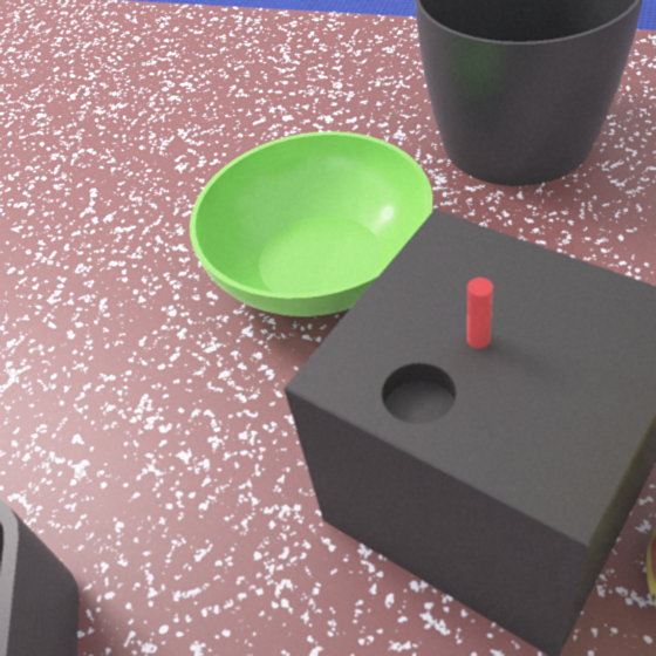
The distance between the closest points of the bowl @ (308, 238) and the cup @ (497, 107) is 24 mm.
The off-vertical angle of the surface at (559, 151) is 12°.
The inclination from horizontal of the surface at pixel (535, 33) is 81°.
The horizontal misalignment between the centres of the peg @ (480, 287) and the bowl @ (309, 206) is 109 mm.
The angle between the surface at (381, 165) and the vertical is 22°.
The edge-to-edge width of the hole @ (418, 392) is 17 mm.
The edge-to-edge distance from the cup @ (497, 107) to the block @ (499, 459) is 82 mm.
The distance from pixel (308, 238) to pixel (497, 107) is 85 mm.
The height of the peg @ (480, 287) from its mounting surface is 18 mm.
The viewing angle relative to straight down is 41°.
